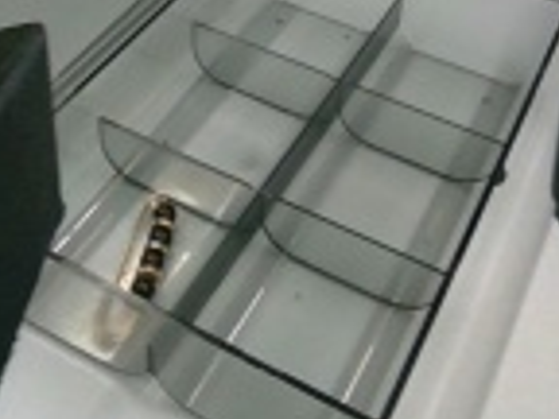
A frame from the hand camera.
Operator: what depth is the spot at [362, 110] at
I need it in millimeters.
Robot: 293 millimeters
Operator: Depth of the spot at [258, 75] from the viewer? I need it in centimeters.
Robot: 30.5 centimeters
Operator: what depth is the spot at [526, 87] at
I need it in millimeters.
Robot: 324 millimeters
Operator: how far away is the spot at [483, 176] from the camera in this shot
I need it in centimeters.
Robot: 28.6 centimeters
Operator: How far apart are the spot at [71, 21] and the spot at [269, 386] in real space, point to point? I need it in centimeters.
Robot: 18.3 centimeters
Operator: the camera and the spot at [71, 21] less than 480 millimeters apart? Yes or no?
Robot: yes
